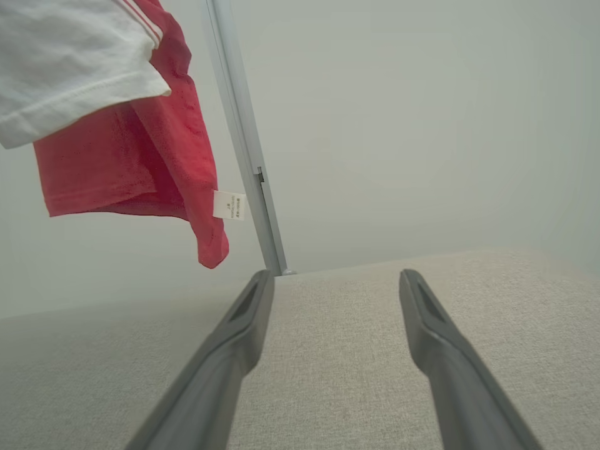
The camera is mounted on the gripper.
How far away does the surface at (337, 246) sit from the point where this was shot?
29.9 inches

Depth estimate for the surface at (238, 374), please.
3.0 inches

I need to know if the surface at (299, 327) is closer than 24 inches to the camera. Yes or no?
yes

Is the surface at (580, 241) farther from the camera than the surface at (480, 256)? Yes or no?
yes

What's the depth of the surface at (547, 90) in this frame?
23.5 inches

